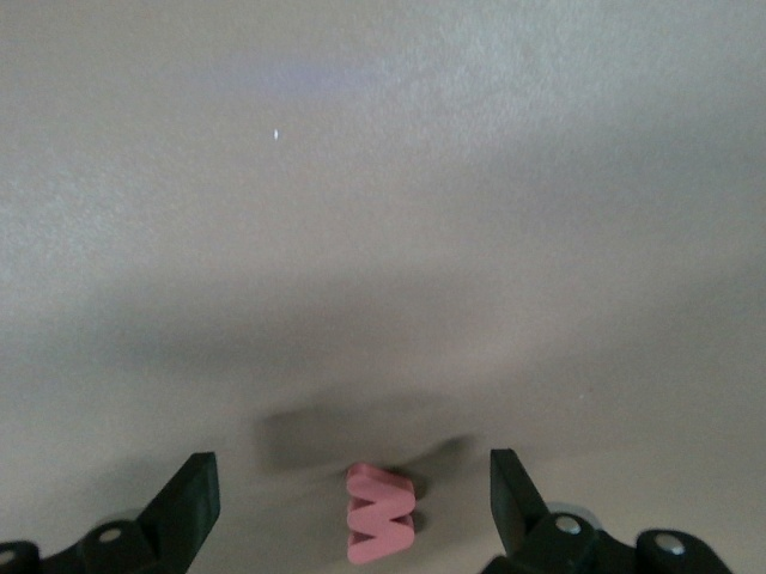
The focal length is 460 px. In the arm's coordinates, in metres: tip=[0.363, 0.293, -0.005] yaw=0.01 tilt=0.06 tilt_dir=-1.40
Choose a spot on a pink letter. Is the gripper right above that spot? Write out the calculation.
Pink letter: at (380, 512)
Spot straight below the gripper: (355, 457)
Error right in the picture ≈ 0.009 m
Error up in the picture ≈ -0.017 m
Picture right, in the arm's axes = (cos(yaw), sin(yaw)) = (cos(0.01), sin(0.01)) = (1.000, 0.010)
Picture up, in the arm's axes = (-sin(yaw), cos(yaw)) = (-0.010, 1.000)
Move = error right * picture right + error up * picture up = 0.009 * (1.000, 0.010) + (-0.017) * (-0.010, 1.000) = (0.009, -0.017) m
New position = tip + move = (0.363, 0.293) + (0.009, -0.017) = (0.372, 0.276) m
Distance to move = sqrt(0.009^2 + (-0.017)^2) = 0.019 m
Lined up (within 0.02 m)? 0.019 < 0.02, so yes
